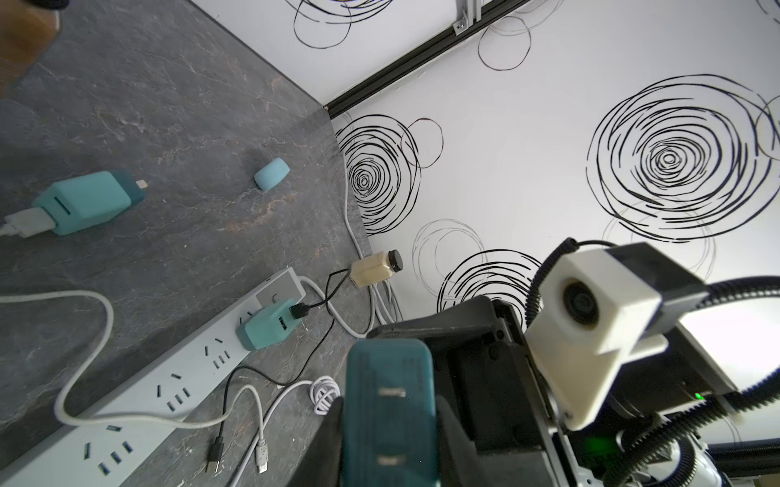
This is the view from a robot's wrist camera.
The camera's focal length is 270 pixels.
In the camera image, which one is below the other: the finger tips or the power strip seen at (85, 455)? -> In the camera image, the power strip seen at (85, 455) is below the finger tips.
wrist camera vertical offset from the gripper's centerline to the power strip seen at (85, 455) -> 81 millimeters down in the wrist view.
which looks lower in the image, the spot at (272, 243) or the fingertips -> In the image, the fingertips appear lower than the spot at (272, 243).
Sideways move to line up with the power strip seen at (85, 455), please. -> 172 millimeters to the left, roughly.
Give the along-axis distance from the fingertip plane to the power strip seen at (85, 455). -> I'd say 26 millimeters.
